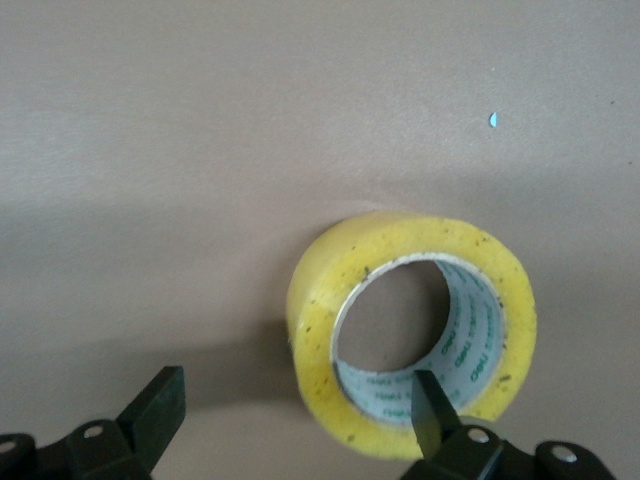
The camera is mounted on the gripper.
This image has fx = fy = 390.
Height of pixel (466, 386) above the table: 4.0 centimeters.
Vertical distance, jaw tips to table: 3.9 centimeters.
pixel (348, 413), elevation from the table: 4.6 centimeters.
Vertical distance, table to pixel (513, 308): 5.1 centimeters.
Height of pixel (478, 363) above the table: 3.8 centimeters.
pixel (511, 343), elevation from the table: 5.0 centimeters.
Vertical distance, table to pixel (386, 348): 0.0 centimeters.
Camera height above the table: 19.1 centimeters.
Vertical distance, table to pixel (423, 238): 5.3 centimeters.
